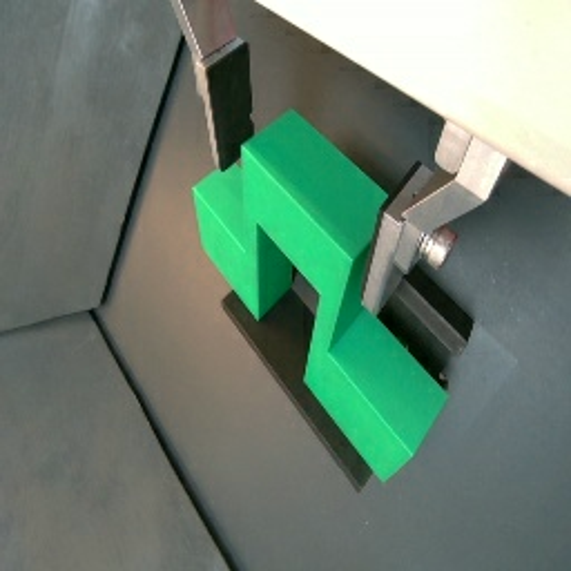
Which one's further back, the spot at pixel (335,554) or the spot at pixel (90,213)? the spot at pixel (90,213)
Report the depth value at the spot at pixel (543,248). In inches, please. ~7 in
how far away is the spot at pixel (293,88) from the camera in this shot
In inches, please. ~9 in
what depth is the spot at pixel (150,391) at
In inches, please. ~13 in
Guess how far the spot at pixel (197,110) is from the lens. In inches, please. ~11 in
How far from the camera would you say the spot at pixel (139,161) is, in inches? ~12 in
